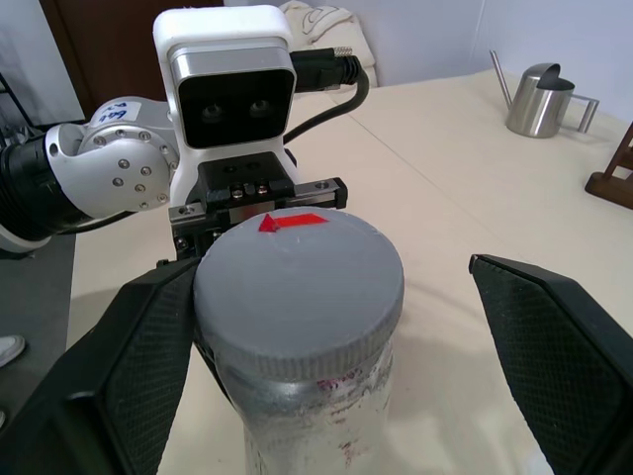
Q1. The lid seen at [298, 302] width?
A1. 4.7 cm

